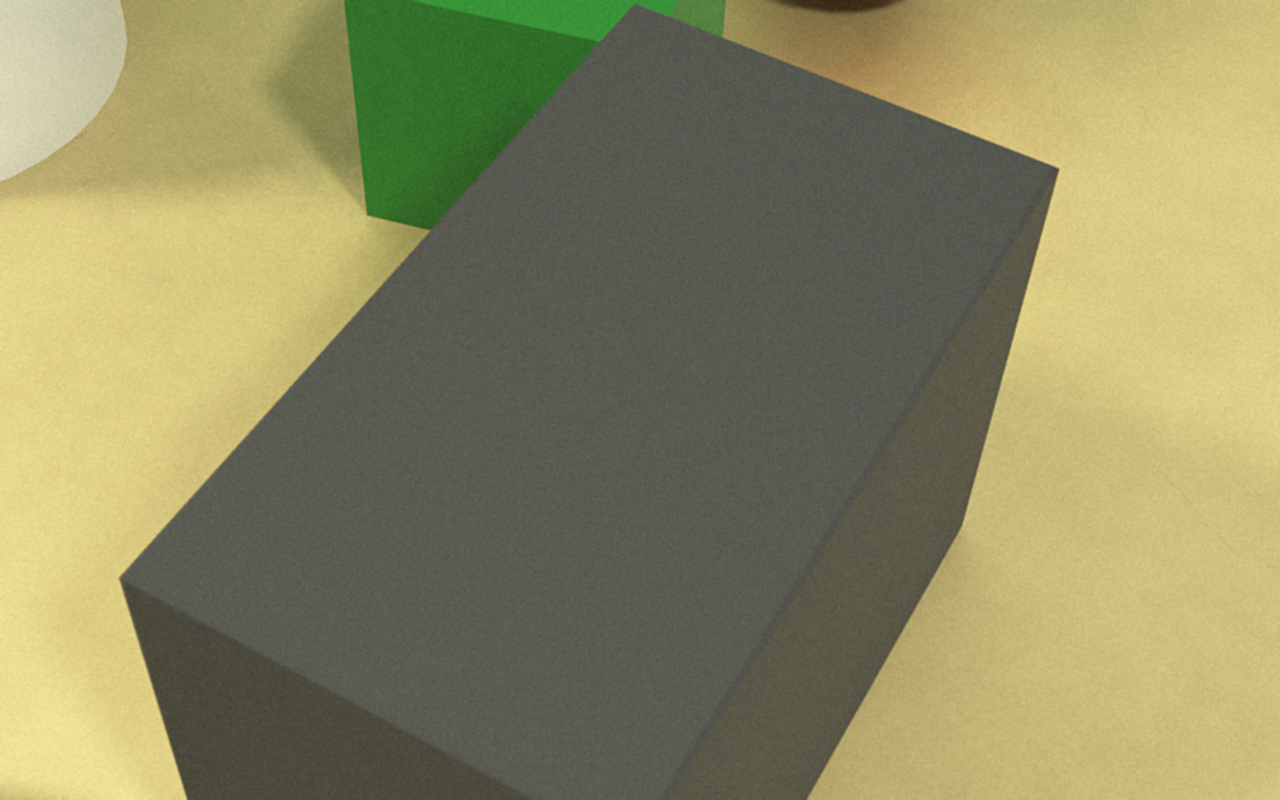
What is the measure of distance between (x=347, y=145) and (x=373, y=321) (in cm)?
15.2

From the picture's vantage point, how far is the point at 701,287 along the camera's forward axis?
0.253 meters

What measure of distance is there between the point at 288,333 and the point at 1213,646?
0.172 meters

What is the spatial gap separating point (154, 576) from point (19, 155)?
0.186 m

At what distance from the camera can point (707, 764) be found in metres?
0.218

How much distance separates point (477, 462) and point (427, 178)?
5.64 inches

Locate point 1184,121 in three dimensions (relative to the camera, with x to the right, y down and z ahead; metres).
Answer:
(0.113, -0.058, 0.404)

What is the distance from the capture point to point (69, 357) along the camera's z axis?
0.354 m

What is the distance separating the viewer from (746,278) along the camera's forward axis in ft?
0.833

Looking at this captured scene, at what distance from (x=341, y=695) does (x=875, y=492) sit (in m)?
0.072

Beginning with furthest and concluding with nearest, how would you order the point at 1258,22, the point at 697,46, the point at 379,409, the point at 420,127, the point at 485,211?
the point at 1258,22, the point at 420,127, the point at 697,46, the point at 485,211, the point at 379,409

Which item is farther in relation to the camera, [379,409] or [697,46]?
[697,46]

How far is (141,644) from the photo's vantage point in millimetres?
233

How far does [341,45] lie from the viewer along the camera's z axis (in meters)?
0.411

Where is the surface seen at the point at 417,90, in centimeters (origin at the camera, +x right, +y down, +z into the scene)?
(-4.0, -5.6, 35.0)

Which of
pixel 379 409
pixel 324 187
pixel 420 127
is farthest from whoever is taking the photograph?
pixel 324 187

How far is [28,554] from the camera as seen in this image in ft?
1.071

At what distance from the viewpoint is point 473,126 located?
0.353m

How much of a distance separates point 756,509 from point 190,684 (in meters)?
0.071

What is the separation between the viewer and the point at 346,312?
36.3 cm

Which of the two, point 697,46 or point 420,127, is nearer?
point 697,46

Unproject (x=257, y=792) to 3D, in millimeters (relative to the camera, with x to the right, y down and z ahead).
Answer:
(-48, 50, 247)
